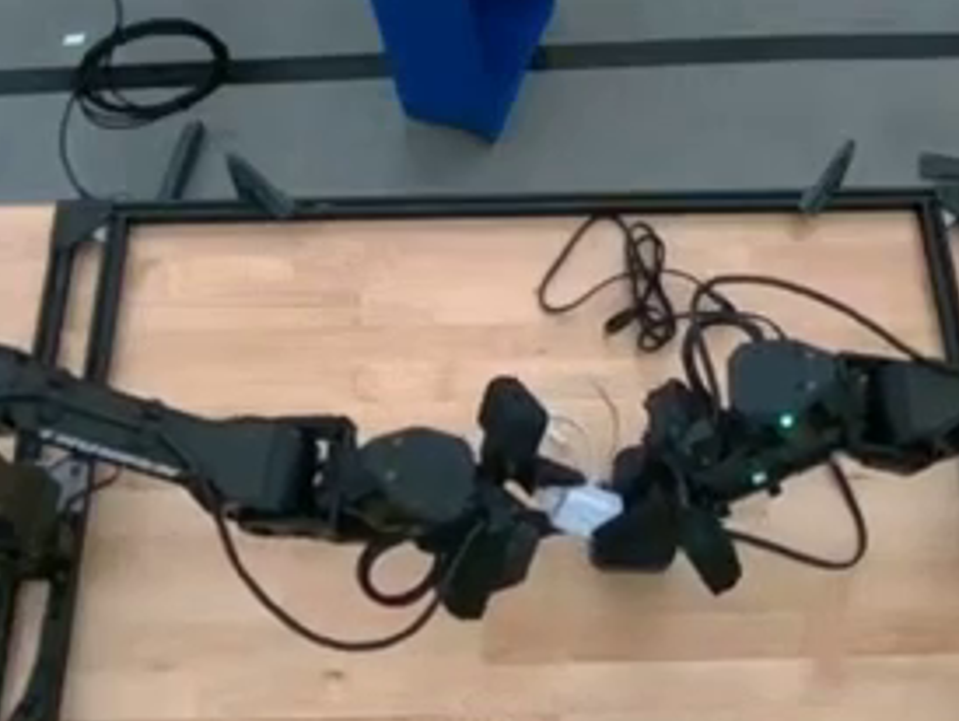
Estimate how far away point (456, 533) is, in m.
0.80
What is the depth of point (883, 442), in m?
0.79
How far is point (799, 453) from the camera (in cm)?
82.4
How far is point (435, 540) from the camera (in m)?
0.80
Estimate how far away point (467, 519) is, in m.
0.79
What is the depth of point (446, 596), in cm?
86.5
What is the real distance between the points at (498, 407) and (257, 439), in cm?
17.4
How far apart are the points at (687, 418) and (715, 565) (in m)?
0.11
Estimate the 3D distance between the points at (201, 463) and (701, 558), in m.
0.35
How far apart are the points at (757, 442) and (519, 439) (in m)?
0.18
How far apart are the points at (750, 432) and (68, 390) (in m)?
0.47
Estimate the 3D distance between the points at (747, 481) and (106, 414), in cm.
45.5
